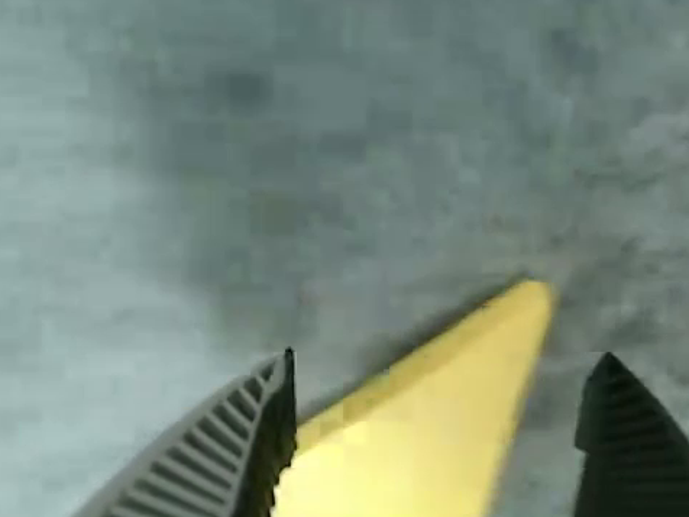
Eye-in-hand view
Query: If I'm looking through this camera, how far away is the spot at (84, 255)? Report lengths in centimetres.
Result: Approximately 12.6 cm.
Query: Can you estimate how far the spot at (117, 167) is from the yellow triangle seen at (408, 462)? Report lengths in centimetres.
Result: Close to 8.7 cm.
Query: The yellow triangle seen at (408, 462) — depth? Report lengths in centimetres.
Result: About 14.5 cm.
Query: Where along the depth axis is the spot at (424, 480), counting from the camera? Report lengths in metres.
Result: The depth is 0.148 m.
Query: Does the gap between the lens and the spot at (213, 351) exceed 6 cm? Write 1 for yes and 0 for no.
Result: 1
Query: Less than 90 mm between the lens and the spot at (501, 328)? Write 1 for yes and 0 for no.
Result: 0
